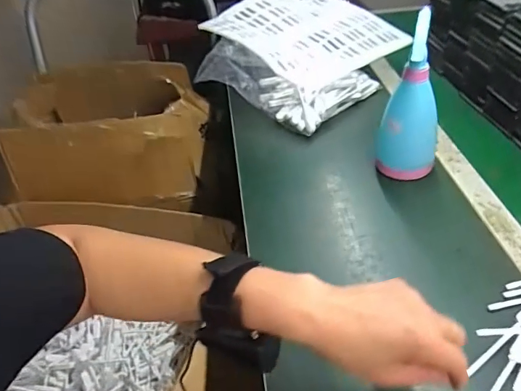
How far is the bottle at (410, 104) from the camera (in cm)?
56.3
